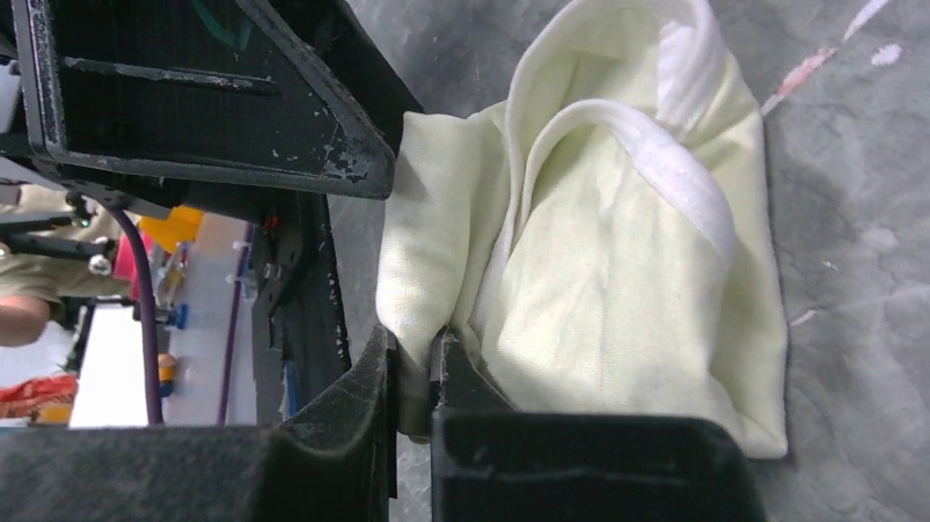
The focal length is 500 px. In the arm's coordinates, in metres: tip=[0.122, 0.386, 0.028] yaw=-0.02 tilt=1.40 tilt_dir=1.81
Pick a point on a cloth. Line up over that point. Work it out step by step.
Cloth: pixel (577, 243)
Where the gripper would land: (428, 338)
Gap right in the image ~ 0.053 m
Gap up in the image ~ 0.011 m
Image right, in the arm's axes = (cos(yaw), sin(yaw)) = (cos(-0.02), sin(-0.02)) = (1.000, -0.020)
Image up, in the arm's axes = (-sin(yaw), cos(yaw)) = (0.020, 1.000)
Move = gap right * image right + gap up * image up = 0.053 * (1.000, -0.020) + 0.011 * (0.020, 1.000) = (0.053, 0.010) m
Target = tip + move = (0.122, 0.386) + (0.053, 0.010) = (0.175, 0.396) m
Distance to move = sqrt(0.053**2 + 0.010**2) = 0.054 m
Lined up already (within 0.02 m)? 0.054 >= 0.02, so no
